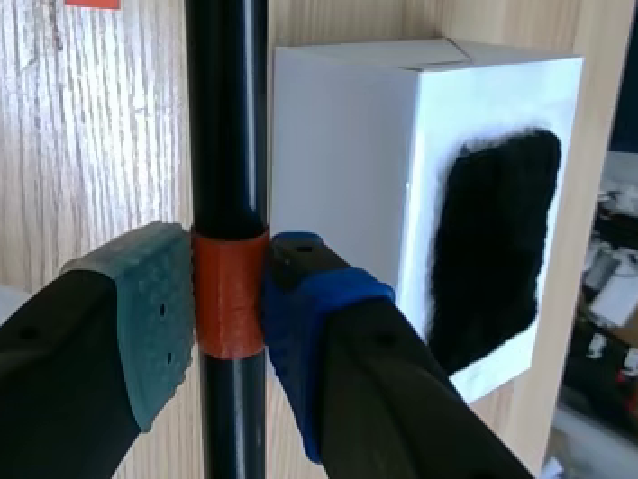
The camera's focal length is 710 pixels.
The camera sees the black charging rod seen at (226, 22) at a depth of 9.4 centimeters.
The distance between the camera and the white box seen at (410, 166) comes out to 24.3 centimeters.
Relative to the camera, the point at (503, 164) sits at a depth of 27.6 centimeters.
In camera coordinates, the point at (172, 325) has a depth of 10.8 centimeters.
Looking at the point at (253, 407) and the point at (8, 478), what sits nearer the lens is the point at (8, 478).
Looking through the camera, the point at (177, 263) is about 10.7 centimeters away.
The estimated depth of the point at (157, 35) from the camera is 24.8 centimeters.
